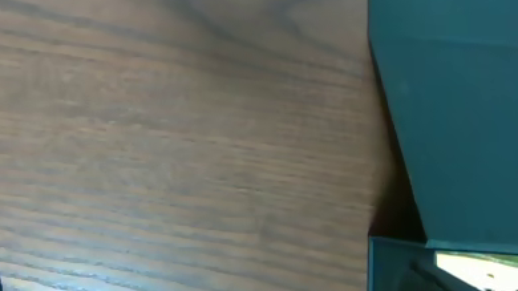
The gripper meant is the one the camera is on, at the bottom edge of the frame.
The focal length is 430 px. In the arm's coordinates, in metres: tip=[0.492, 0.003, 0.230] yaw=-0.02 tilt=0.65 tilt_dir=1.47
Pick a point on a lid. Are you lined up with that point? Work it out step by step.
Lid: pixel (510, 140)
Going straight down, the gripper lands at: (174, 231)
Gap right in the image: about 0.237 m
Gap up in the image: about 0.066 m
Image right, in the arm's axes = (cos(yaw), sin(yaw)) = (cos(-0.02), sin(-0.02)) = (1.000, -0.020)
Image up, in the arm's axes = (-sin(yaw), cos(yaw)) = (0.020, 1.000)
Move = gap right * image right + gap up * image up = 0.237 * (1.000, -0.020) + 0.066 * (0.020, 1.000) = (0.238, 0.061) m
Target = tip + move = (0.492, 0.003) + (0.238, 0.061) = (0.730, 0.064) m
Distance to move = sqrt(0.238^2 + 0.061^2) = 0.246 m
Lined up (within 0.02 m)? 0.246 >= 0.02, so no
